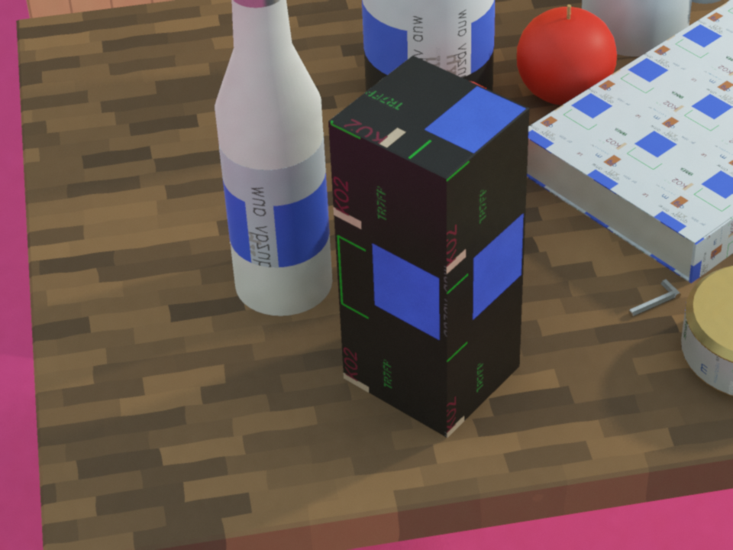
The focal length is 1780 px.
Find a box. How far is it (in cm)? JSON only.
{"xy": [430, 241], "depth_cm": 90.7}
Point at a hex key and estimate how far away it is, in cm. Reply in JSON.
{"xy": [657, 300], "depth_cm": 107.0}
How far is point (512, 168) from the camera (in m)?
0.922
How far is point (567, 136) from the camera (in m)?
1.141
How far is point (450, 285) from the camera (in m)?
0.922
